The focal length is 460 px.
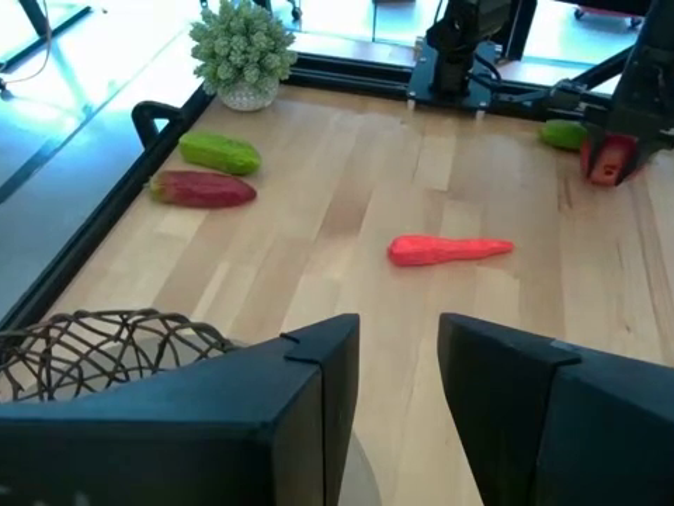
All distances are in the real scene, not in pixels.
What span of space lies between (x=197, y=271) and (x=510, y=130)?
0.513 meters

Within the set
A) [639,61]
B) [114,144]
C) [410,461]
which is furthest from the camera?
[114,144]

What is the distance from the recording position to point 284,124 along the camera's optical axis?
0.711m

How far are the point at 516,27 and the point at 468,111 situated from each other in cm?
39.3

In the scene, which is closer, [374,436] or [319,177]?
[374,436]

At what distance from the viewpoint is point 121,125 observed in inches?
88.68

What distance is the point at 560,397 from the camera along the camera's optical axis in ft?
0.195

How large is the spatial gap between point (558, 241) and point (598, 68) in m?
0.280

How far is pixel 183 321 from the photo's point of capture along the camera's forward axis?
13.44 inches

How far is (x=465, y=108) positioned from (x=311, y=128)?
0.241 meters

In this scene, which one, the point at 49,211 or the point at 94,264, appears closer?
the point at 94,264

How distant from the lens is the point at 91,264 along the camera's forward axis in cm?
52.7

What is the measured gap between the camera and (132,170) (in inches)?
23.94

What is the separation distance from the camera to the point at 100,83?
2510 mm

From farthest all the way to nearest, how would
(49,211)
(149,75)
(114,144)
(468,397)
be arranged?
(149,75) → (114,144) → (49,211) → (468,397)

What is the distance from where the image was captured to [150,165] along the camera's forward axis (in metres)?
0.624

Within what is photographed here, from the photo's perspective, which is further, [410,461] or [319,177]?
[319,177]

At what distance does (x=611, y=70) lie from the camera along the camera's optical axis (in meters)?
0.614

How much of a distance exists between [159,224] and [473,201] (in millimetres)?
401

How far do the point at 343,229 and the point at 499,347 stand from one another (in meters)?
0.486

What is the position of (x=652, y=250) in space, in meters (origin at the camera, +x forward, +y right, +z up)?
(0.533, 0.385, 0.003)

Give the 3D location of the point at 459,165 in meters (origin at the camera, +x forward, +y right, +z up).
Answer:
(0.643, 0.176, 0.125)

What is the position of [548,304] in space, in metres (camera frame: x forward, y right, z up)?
(0.483, 0.230, -0.056)
